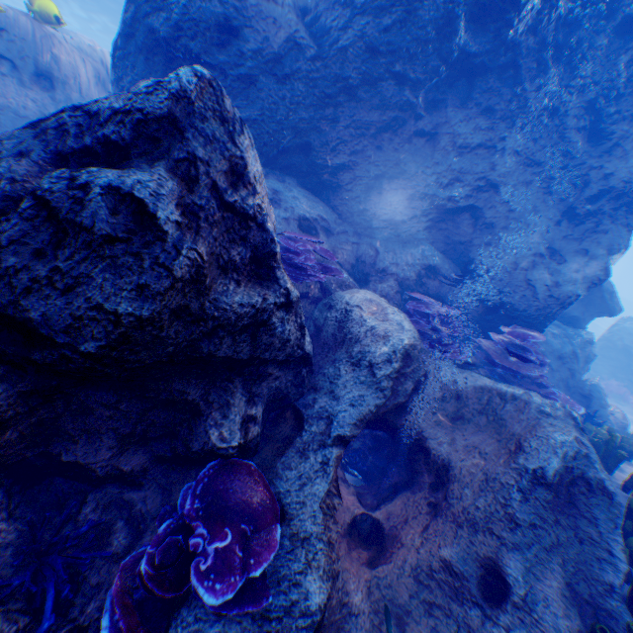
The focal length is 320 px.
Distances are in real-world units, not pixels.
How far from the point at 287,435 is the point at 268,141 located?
19.1 ft

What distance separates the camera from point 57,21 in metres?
7.54

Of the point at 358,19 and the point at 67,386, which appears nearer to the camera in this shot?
the point at 67,386

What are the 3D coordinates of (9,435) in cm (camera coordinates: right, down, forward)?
(-206, 80, 213)

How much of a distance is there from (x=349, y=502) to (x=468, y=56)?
27.1 feet

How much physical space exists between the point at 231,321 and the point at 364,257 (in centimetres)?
516

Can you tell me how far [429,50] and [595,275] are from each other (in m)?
6.18

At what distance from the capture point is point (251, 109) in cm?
616

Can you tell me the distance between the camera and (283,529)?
9.02 ft

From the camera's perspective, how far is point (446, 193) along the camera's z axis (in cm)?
695

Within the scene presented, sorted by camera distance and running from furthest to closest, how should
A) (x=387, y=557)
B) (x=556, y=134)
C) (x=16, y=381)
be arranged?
(x=556, y=134) → (x=387, y=557) → (x=16, y=381)

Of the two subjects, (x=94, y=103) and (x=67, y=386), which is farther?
(x=94, y=103)

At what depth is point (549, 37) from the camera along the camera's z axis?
247 inches

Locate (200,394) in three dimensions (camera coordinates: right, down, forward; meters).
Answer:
(-1.07, 0.71, 2.91)

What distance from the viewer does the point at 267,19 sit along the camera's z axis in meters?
5.80

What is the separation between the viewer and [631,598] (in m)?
3.39

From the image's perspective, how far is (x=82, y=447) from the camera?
2672mm

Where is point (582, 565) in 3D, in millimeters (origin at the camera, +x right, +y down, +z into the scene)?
(2878, 2696, 3430)

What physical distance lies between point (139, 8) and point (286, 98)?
9.62ft

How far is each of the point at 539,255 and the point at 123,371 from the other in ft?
28.1

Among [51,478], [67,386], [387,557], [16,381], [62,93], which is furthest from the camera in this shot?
[62,93]

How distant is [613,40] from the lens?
21.4ft

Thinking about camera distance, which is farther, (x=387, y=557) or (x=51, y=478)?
(x=387, y=557)
